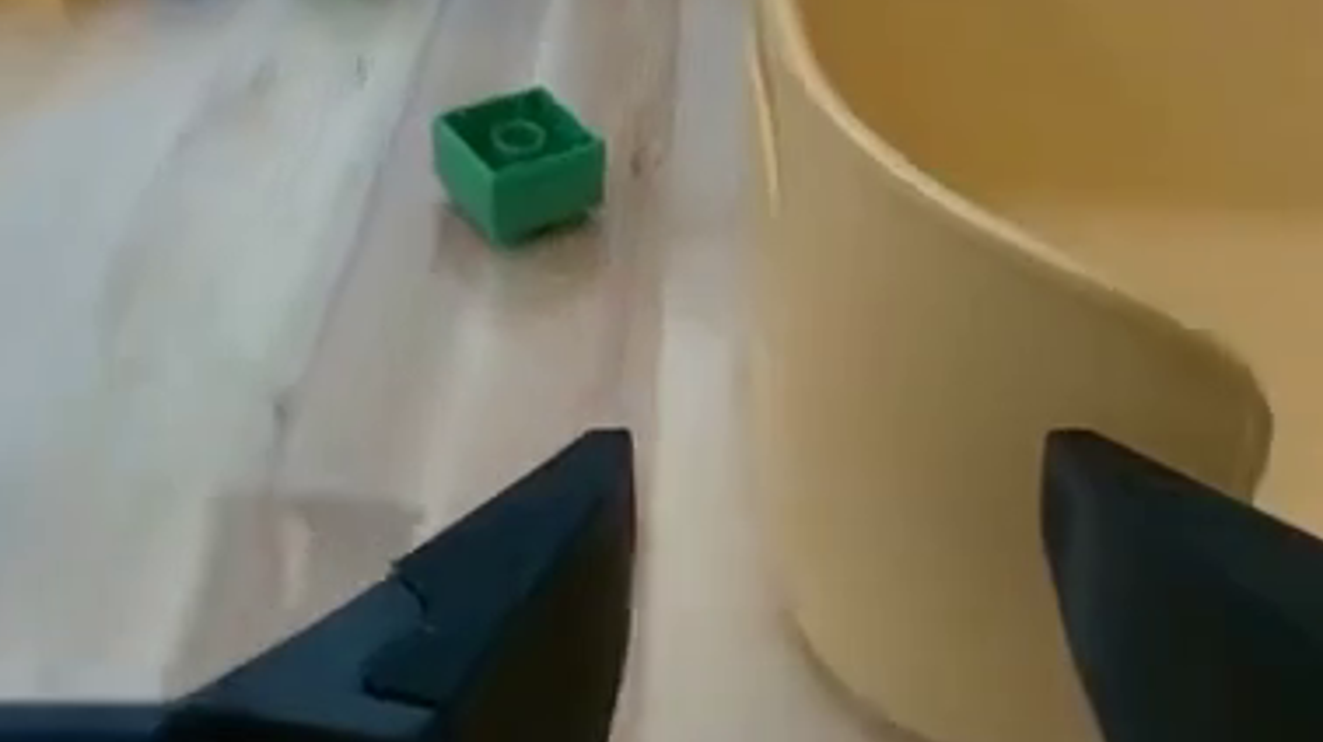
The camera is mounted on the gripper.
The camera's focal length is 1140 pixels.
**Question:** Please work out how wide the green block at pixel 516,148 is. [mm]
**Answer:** I'd estimate 39 mm.

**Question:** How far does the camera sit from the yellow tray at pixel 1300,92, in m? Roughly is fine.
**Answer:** Its depth is about 0.30 m.

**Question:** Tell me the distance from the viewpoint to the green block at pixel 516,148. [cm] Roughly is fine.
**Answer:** It's about 27 cm away.

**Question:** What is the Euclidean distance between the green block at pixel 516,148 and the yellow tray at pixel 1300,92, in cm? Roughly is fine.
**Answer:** I'd say 20 cm.

